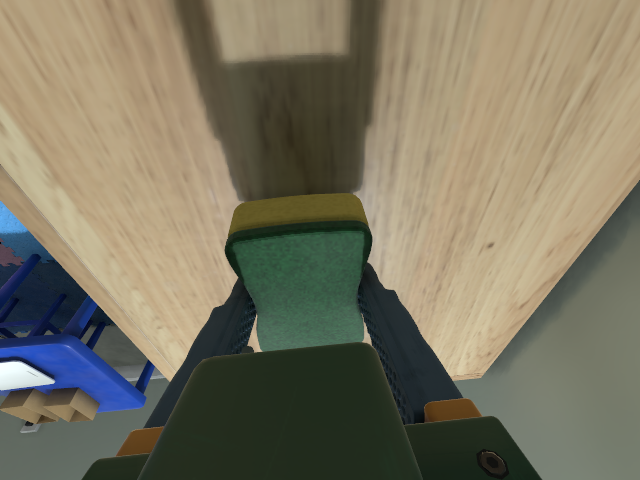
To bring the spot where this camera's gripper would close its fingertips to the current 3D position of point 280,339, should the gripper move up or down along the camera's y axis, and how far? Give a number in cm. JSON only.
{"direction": "down", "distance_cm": 3.5}

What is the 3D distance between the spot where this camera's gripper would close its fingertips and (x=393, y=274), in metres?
0.10

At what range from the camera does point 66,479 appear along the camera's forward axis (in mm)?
1438

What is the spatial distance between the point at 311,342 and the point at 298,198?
0.292 ft

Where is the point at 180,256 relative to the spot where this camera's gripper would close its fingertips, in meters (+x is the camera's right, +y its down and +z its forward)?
(-0.096, -0.011, 0.041)

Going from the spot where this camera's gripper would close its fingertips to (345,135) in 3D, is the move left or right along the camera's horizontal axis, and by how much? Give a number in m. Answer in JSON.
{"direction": "right", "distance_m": 0.023}

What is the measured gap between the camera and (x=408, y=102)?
0.15 metres

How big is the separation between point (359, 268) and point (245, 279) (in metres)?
0.05

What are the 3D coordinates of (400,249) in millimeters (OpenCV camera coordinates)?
(64, 8, 221)

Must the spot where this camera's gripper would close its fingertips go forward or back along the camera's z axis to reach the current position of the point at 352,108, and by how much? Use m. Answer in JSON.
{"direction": "back", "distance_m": 0.018}

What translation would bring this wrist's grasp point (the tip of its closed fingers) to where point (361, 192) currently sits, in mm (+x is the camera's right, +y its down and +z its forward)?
(35, -55, 16)

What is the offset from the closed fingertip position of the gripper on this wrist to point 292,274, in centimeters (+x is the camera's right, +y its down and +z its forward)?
(-0.5, -0.8, -3.7)

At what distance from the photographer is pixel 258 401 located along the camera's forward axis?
0.125 ft

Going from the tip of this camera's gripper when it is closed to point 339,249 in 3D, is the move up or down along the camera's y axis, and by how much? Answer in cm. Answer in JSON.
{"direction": "up", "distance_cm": 1.9}

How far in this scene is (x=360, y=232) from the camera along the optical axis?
0.12m

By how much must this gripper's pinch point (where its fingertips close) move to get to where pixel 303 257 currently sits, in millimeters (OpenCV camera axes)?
(1, -16, -43)

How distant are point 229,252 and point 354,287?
6.1 cm

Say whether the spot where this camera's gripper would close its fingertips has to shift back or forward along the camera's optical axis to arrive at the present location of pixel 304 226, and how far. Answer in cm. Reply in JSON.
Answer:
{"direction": "back", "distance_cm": 5.0}

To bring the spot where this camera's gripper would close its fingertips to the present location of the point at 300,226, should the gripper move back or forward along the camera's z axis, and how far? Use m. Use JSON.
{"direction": "back", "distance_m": 0.049}

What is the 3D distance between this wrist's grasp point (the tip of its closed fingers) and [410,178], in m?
0.09
